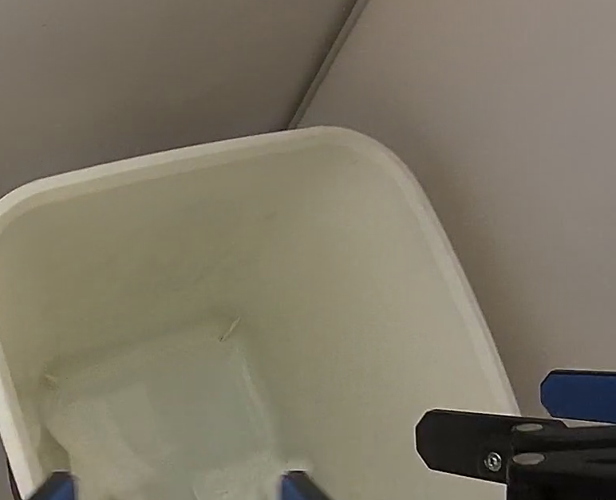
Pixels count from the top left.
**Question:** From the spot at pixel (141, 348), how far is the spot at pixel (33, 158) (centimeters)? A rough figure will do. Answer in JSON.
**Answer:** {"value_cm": 18}

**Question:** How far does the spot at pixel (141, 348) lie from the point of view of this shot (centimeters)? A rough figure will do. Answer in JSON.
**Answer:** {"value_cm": 44}

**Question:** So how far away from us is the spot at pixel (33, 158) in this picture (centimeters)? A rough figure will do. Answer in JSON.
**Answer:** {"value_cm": 32}

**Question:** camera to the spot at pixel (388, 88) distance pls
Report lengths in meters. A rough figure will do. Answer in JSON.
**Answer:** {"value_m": 0.37}

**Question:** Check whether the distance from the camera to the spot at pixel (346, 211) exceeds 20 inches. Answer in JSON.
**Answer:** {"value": false}

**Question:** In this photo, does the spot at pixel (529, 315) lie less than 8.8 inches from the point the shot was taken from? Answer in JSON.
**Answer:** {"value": false}

